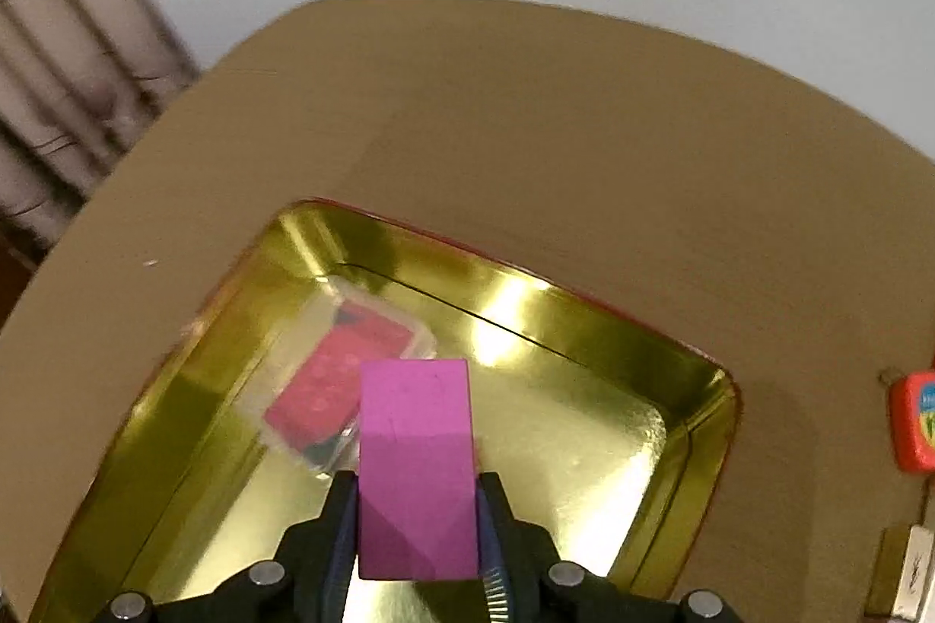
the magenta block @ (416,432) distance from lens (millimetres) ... 125
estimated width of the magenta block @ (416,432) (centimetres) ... 3.0
